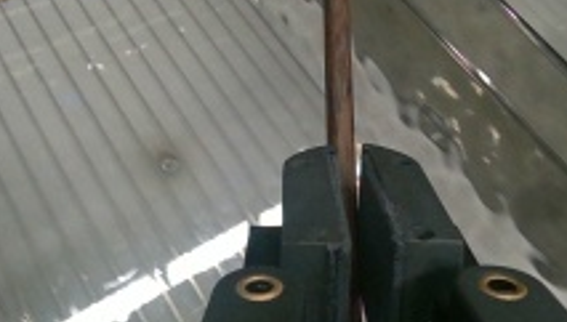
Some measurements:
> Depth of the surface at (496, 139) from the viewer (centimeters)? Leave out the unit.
17.6
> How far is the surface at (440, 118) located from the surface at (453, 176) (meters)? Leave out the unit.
0.022
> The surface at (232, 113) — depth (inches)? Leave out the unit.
9.5
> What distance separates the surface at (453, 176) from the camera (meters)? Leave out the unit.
0.202
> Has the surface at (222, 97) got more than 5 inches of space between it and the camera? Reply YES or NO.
YES
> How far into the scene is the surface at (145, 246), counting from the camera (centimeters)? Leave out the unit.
21.1
